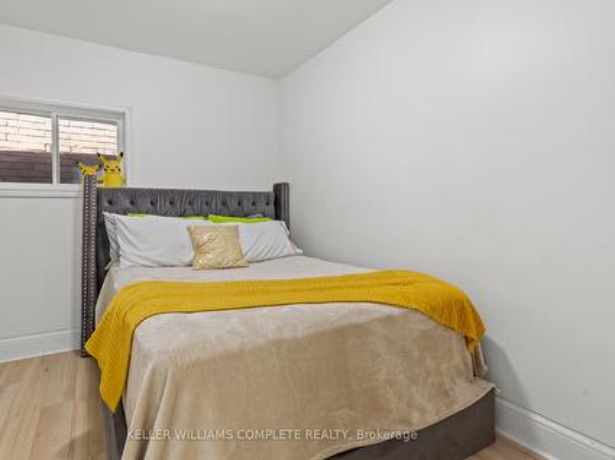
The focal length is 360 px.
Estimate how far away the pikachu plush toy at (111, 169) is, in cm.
284.8
